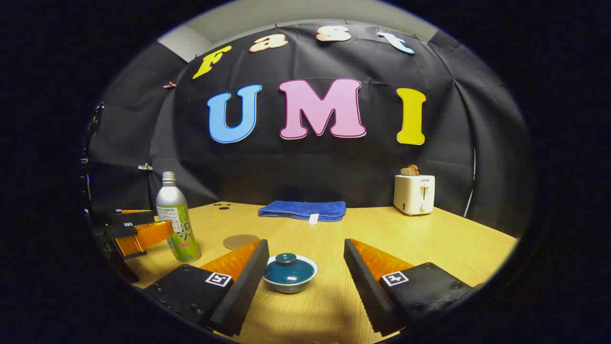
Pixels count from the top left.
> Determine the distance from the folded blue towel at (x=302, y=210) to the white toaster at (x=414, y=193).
around 0.455m
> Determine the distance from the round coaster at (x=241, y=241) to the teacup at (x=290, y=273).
around 0.261m
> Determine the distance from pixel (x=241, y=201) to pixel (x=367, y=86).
around 0.932m
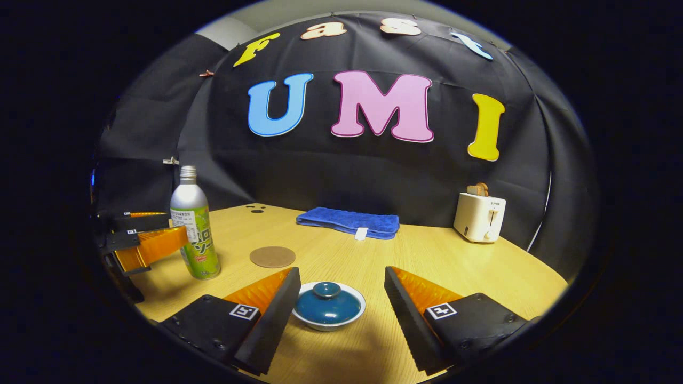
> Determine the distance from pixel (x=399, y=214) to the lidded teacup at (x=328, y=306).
around 0.599m
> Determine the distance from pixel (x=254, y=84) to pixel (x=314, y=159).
around 0.541m
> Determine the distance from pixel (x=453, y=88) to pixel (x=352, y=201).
around 0.686m
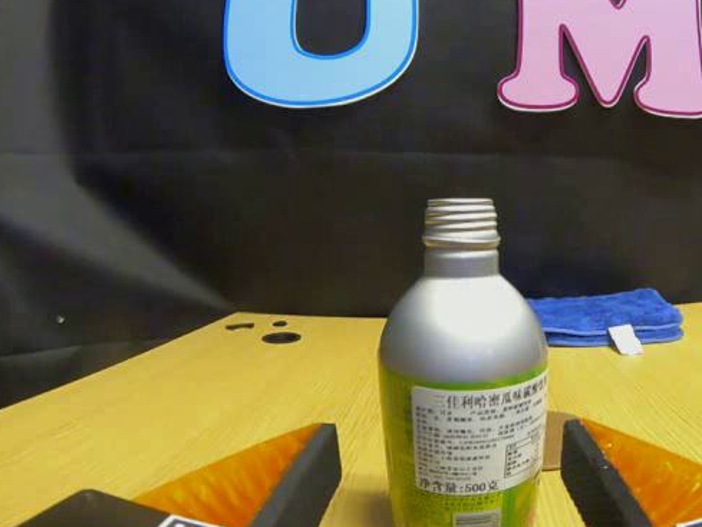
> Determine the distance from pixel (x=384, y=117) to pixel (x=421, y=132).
around 0.058m
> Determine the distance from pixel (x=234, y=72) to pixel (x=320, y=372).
around 0.479m
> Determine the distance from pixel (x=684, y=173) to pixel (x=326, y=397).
around 0.617m
